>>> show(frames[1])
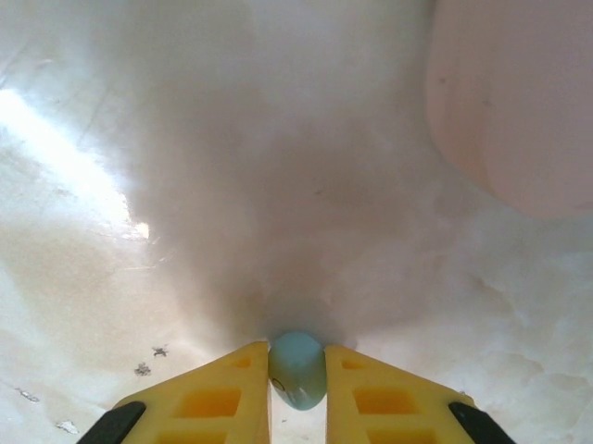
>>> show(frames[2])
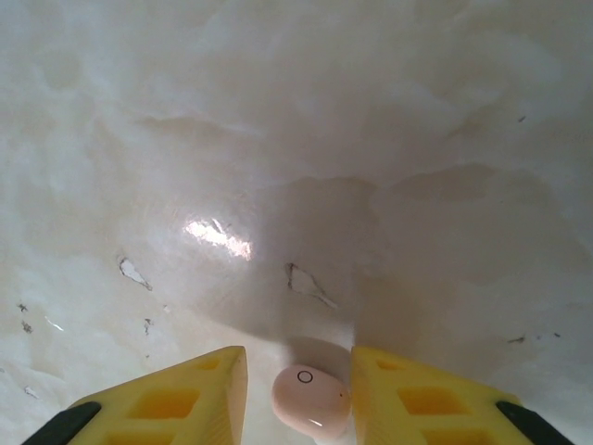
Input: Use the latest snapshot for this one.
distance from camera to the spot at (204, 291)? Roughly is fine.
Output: 0.10 m
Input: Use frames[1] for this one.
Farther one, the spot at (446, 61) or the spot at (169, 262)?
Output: The spot at (169, 262)
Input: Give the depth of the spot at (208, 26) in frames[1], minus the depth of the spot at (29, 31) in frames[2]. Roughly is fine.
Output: -0.03 m
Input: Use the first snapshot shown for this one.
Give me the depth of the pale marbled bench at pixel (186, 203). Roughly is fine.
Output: 0.08 m
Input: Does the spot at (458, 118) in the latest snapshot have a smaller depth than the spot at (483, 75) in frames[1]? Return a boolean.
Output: False
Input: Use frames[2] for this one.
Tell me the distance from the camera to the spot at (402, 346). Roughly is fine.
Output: 0.09 m
